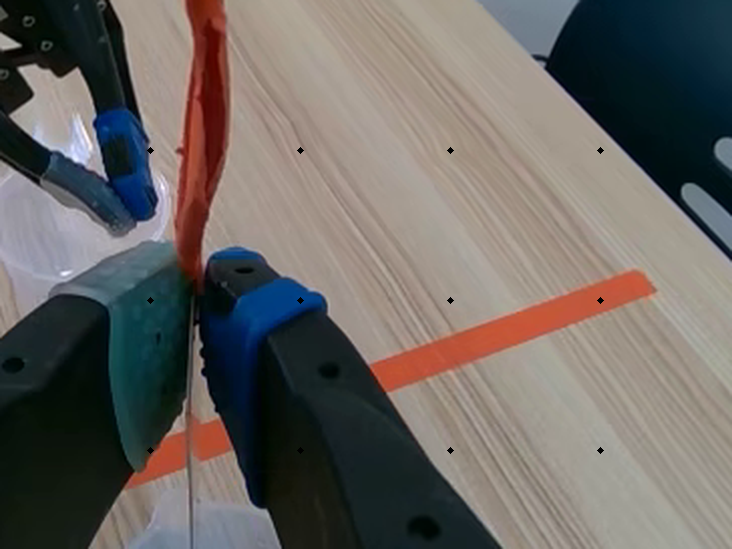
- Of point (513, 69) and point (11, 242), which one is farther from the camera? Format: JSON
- {"value": "point (513, 69)"}
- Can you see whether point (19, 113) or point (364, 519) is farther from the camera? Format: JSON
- {"value": "point (19, 113)"}
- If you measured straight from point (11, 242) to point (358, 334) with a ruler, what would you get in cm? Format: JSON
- {"value_cm": 20.1}
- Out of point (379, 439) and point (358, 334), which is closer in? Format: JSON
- {"value": "point (379, 439)"}
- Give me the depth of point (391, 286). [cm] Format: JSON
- {"value_cm": 49.0}
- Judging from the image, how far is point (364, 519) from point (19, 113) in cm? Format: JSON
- {"value_cm": 54.6}
